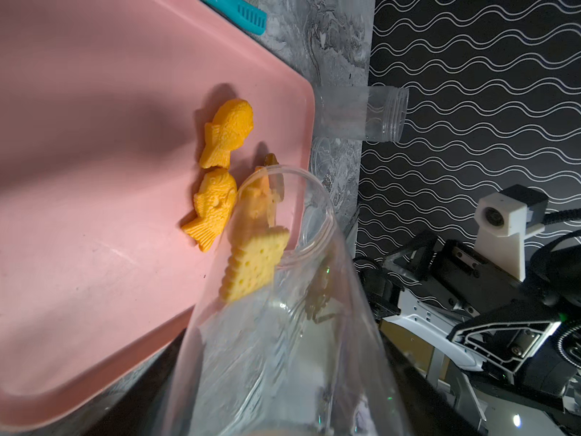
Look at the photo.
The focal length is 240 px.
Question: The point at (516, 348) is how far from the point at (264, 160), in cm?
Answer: About 29.8 cm.

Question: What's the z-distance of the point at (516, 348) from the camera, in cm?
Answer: Around 24.5 cm.

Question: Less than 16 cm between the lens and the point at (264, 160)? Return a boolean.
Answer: false

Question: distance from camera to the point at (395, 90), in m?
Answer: Roughly 0.297 m.

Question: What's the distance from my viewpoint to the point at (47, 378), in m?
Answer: That's 0.125 m.

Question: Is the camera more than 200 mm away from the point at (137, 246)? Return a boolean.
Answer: false

